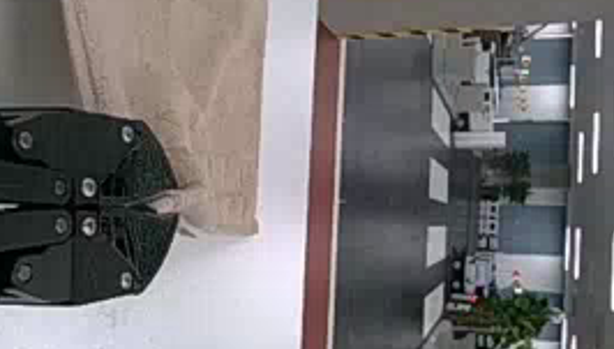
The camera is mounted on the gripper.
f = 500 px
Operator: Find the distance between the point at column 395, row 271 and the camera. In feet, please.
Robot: It's about 15.8 feet away.
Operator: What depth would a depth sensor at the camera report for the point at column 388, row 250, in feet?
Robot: That's 14.9 feet.
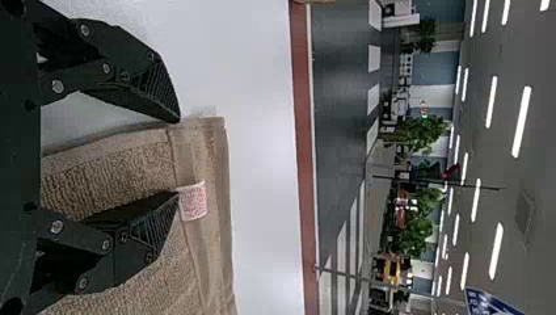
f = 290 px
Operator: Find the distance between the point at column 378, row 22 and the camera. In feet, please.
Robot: It's about 22.0 feet away.
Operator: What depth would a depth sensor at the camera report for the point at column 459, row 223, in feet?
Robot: That's 29.8 feet.
